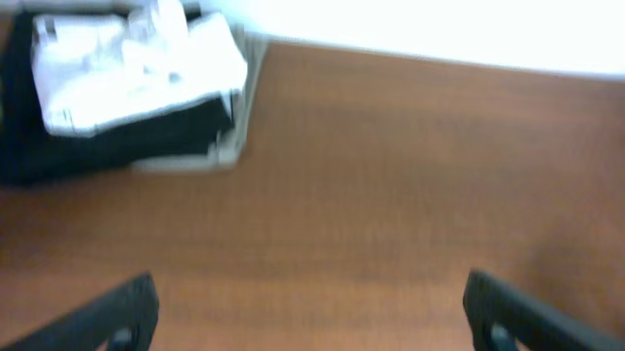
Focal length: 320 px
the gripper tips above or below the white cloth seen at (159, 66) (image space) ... below
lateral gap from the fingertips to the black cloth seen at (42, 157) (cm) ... left by 29.7
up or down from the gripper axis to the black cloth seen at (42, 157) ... down
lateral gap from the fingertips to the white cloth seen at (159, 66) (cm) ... left by 16.6
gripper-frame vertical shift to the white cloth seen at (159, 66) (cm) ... up by 2.9
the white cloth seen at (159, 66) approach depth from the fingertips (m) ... 0.285
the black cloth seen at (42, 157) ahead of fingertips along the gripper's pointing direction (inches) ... 9.7
